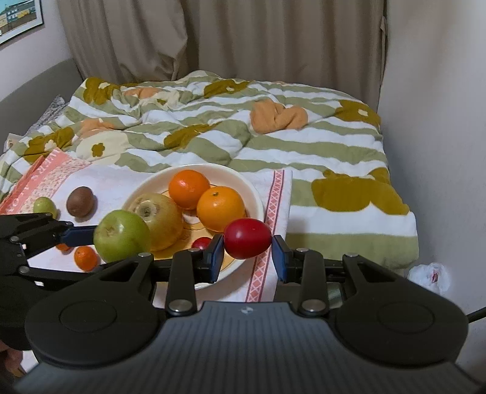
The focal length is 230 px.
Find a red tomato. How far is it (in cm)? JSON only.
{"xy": [247, 235], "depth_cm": 13.6}
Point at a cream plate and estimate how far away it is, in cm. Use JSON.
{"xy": [220, 175], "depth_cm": 33.2}
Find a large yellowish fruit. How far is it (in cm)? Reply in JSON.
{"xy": [157, 209], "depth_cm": 24.3}
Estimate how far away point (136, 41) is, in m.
1.08
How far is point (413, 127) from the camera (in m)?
0.67
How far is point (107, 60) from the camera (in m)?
1.22
